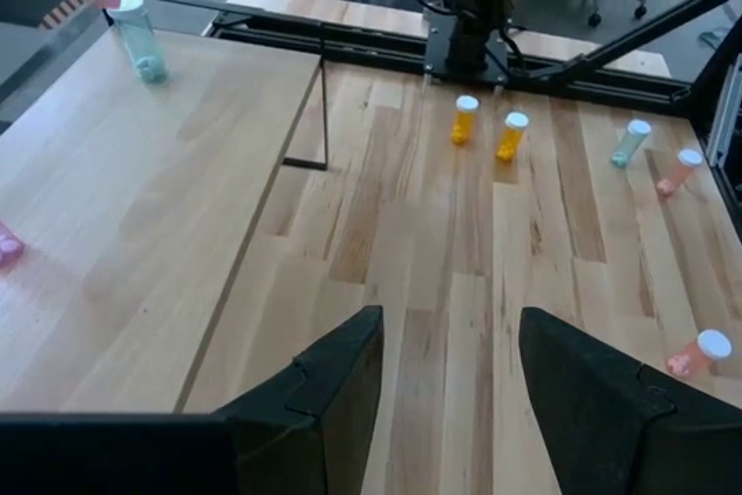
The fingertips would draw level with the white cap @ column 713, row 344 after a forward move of 245 millimetres.
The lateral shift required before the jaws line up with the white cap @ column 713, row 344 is 252 millimetres right.
